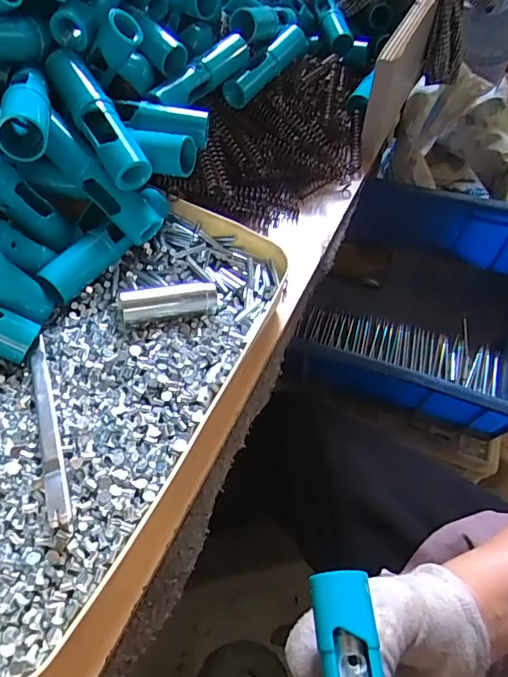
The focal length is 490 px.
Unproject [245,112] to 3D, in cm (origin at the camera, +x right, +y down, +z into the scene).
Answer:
(-0.9, -23.3, 49.3)

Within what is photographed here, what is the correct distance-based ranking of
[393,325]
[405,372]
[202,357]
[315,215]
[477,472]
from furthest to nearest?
[393,325], [477,472], [405,372], [315,215], [202,357]

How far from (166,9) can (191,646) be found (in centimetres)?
84.9

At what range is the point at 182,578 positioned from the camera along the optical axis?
296 millimetres

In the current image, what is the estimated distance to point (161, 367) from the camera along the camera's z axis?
32.1 cm

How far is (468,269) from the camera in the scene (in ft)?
2.577

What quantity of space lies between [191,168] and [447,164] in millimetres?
830

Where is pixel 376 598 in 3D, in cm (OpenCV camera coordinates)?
(7.1, 15.1, 29.0)

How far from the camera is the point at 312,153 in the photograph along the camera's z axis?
0.488 meters

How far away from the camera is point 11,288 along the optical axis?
0.319 meters

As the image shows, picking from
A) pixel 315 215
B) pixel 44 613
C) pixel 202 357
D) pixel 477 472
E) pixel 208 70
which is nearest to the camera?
pixel 44 613

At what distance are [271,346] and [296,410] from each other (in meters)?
0.224

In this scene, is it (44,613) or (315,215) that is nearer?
(44,613)

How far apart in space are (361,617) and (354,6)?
26.65 inches

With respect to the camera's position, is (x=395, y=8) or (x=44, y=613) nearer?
(x=44, y=613)

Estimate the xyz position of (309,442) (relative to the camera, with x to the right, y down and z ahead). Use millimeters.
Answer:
(63, 118, 561)

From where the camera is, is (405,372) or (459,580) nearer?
(459,580)

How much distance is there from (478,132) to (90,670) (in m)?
0.954

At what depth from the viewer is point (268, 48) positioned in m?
0.486

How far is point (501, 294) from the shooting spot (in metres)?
0.768

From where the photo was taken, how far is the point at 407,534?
455 mm

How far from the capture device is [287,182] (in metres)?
0.493

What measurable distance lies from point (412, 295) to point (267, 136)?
1.376 ft
